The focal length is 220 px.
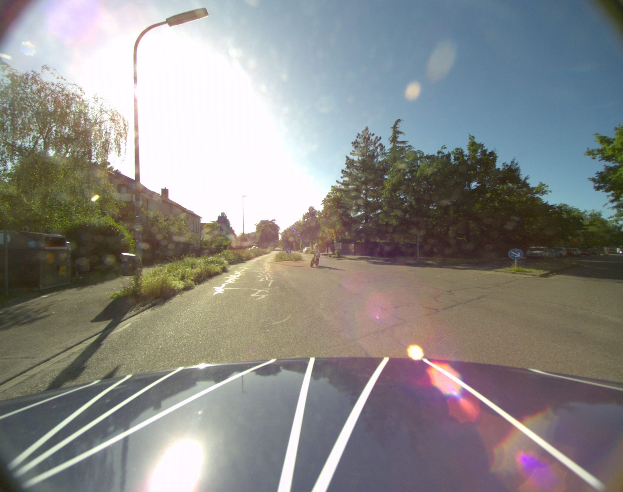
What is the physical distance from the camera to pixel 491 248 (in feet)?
93.3

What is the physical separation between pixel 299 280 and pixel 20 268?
876 cm

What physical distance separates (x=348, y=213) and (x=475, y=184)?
16.6 meters

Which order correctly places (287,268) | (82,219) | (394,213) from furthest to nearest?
(394,213)
(287,268)
(82,219)

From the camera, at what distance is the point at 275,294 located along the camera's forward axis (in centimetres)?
767

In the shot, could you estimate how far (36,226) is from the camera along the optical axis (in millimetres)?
8682

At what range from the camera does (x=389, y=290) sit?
809 centimetres

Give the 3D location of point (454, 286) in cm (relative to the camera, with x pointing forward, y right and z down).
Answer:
(901, 583, 157)

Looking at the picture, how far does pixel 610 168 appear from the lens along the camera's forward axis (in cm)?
1326

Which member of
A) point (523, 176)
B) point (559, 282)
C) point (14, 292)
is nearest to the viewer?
point (14, 292)

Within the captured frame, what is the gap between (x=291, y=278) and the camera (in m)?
11.1

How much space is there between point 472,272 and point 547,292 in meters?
5.97

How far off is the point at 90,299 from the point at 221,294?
3.48 meters

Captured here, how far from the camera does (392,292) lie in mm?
7798

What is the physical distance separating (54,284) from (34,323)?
136 inches

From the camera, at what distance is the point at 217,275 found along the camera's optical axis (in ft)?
40.2

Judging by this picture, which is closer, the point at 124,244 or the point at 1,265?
the point at 1,265

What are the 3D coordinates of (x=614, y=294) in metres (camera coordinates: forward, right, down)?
(8.10, 11.16, 1.69)

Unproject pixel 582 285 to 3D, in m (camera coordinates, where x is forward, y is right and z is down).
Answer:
(9.82, 12.12, 1.64)

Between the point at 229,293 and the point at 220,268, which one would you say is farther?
the point at 220,268

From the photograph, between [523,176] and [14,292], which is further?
[523,176]

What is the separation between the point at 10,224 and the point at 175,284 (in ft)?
21.4

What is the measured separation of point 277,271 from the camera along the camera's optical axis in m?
14.4
